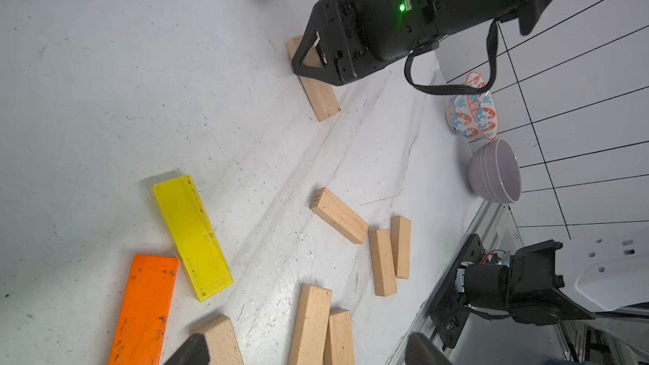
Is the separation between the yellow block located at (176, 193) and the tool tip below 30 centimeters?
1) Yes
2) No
1

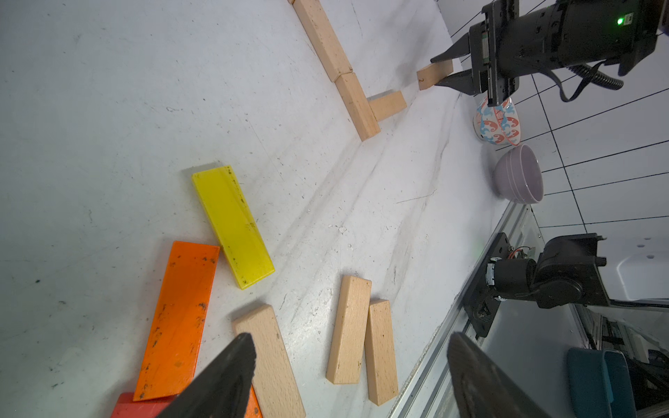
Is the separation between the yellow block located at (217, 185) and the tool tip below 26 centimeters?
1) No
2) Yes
2

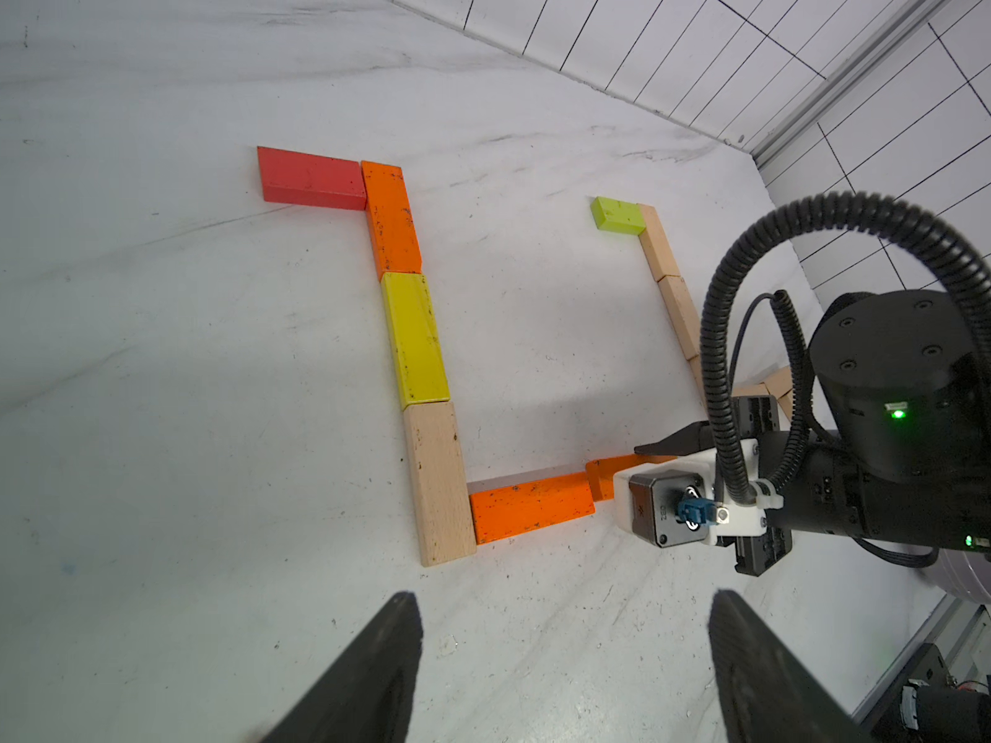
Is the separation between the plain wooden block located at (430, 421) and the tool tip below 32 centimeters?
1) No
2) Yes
2

